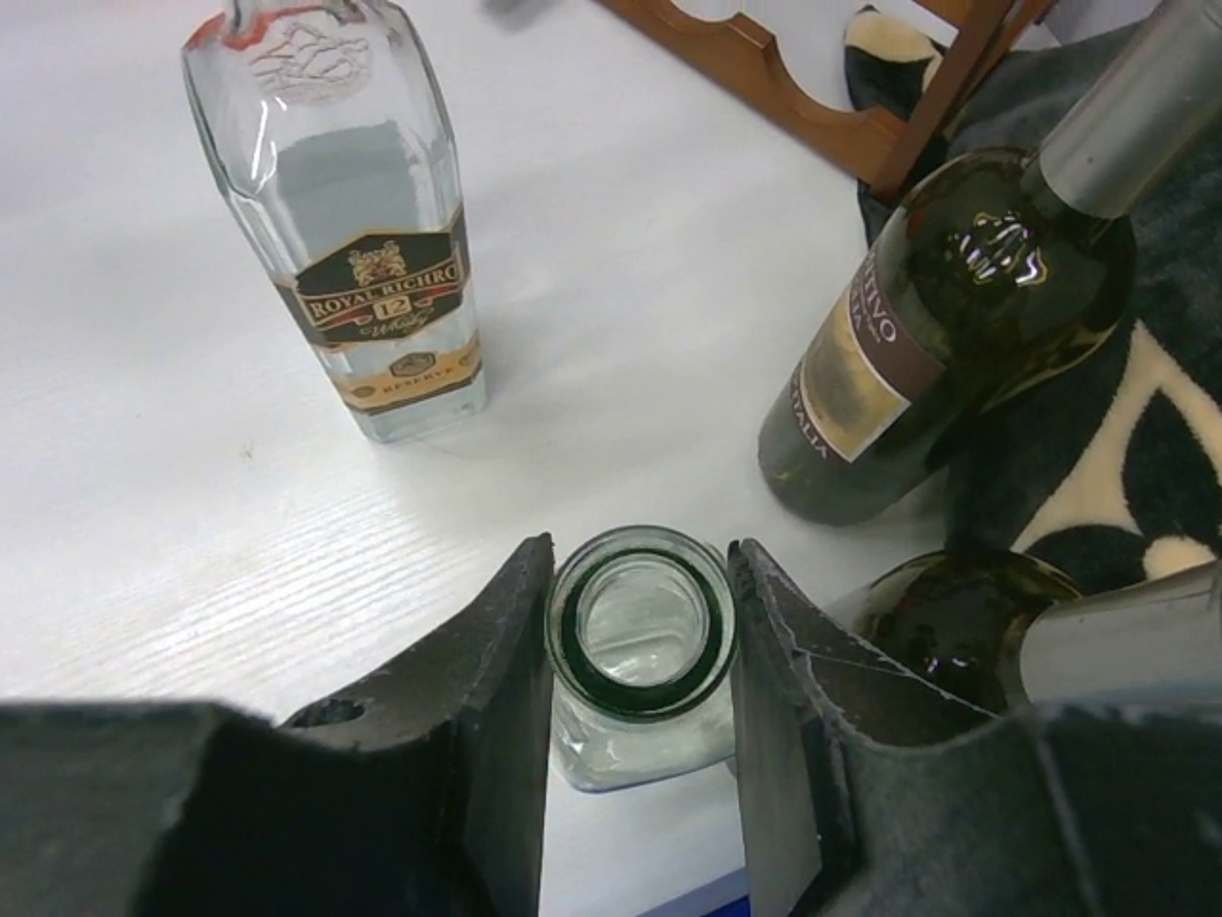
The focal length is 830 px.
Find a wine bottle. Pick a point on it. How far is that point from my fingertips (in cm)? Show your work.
Where the fingertips would meet: at (645, 554), depth: about 15.0 cm
Wine bottle: at (982, 300), depth: about 23.2 cm
Forward = object depth - fingertip depth = 23.2 - 15.0 = 8.2 cm
Right of the fingertips: about 9.4 cm
Down from the fingertips: about -6.2 cm
Total distance = sqrt(forward^2 + right^2 + down^2) = sqrt(8.2^2 + 9.4^2 + (-6.2)^2) = 13.9 cm
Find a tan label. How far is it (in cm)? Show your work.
Position in the image: (424, 373)
Edges: (347, 400), (481, 356)
Size in the image = sqrt((481 - 347)^2 + (400 - 356)^2) = 141 px
Physical size: about 5.8 cm
Distance = focal length * physical size / size in the image = 830 * 5.8 / 141 = 34.1 cm
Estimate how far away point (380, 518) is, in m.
0.384
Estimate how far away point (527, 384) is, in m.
0.416
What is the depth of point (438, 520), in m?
0.386
